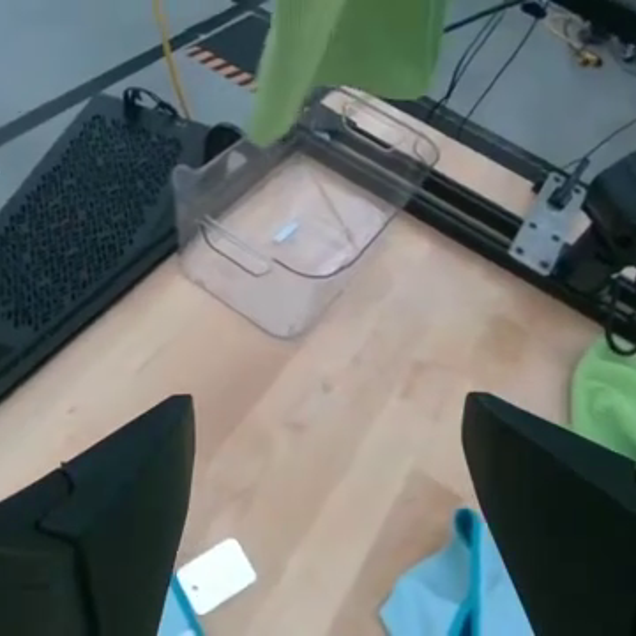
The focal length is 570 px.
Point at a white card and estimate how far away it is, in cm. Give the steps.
Position in the image: (214, 576)
Edge pixels: (186, 594), (247, 557)
Apparent size = sqrt((247 - 186)**2 + (594 - 557)**2) = 71 px
Physical size ~ 4.9 cm
Distance = focal length * physical size / apparent size = 570 * 4.9 / 71 = 39.3 cm
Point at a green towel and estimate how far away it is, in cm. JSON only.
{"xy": [635, 416], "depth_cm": 52.8}
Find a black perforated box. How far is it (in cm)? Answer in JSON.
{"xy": [57, 258], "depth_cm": 88.0}
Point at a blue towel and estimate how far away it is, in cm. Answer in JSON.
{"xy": [454, 598], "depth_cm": 40.2}
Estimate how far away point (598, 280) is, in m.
0.618
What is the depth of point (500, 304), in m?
0.619
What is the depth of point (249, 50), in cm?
237.1
